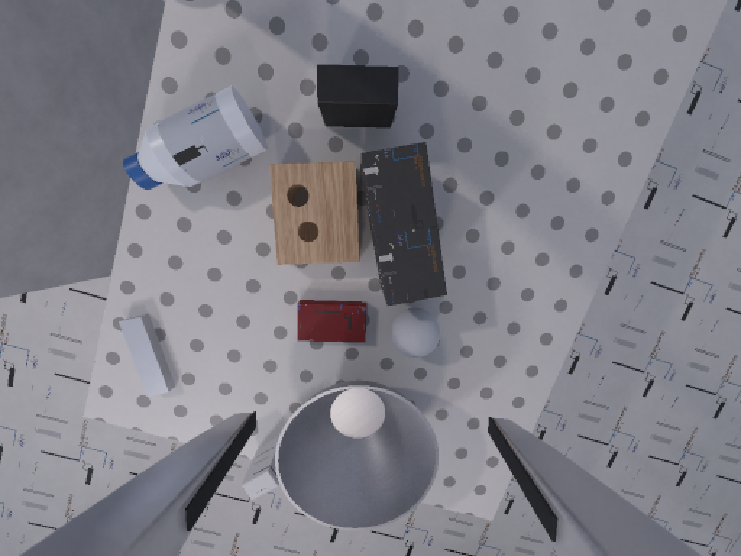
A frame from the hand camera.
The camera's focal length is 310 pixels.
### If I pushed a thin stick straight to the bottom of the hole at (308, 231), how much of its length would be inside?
about 18mm

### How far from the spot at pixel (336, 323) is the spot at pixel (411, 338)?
about 82mm

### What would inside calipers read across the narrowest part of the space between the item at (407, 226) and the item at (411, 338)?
about 23mm

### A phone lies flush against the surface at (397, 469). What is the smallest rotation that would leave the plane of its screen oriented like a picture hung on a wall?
about 30 deg

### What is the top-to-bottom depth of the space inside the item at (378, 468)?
about 73mm

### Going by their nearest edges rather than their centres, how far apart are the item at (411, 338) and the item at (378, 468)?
about 35mm

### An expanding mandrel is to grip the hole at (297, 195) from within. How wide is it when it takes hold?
about 20mm

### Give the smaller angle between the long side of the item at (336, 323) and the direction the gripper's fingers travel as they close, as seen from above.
about 1 deg

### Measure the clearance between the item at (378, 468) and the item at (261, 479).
about 23mm

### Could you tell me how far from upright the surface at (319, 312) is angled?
about 89 deg

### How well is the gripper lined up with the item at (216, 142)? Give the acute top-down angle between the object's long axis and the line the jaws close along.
about 26 deg

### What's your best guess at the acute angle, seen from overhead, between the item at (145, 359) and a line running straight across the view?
about 77 deg

